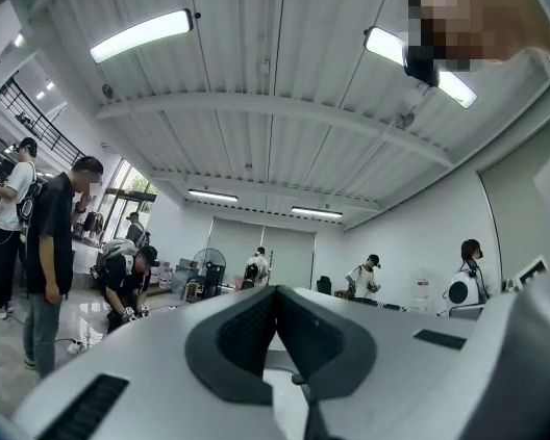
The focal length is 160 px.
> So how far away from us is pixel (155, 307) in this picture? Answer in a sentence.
The depth of pixel (155, 307) is 234.4 centimeters.
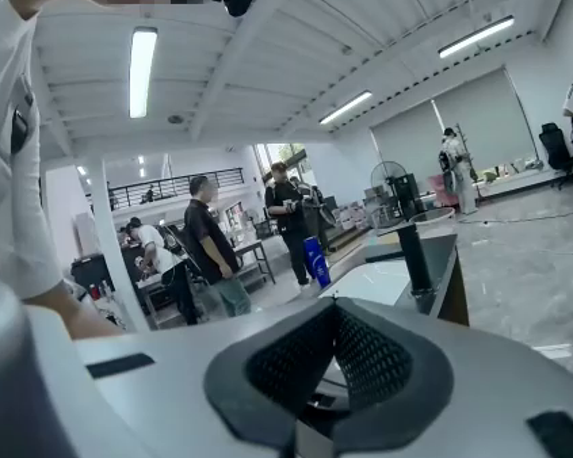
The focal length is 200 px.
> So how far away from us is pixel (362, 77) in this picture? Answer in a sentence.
The depth of pixel (362, 77) is 245.6 centimeters.
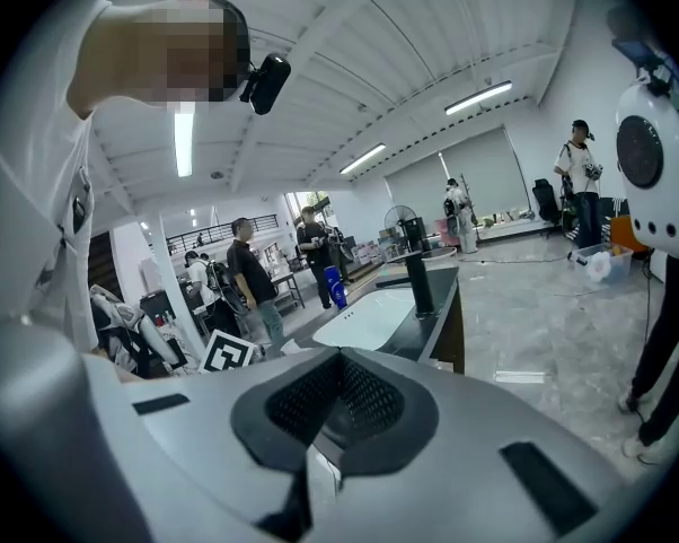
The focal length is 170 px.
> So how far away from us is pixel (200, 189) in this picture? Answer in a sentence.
The depth of pixel (200, 189) is 255.5 centimeters.
